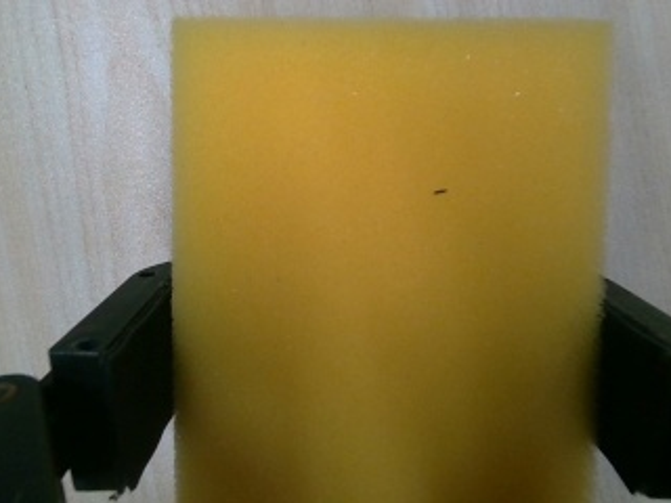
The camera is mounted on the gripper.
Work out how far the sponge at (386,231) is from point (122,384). 4.3 centimetres
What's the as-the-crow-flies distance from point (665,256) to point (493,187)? 7.0 centimetres
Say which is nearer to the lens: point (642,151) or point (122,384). Point (122,384)
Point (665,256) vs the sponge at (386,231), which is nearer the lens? The sponge at (386,231)
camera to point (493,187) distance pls 6.5 centimetres
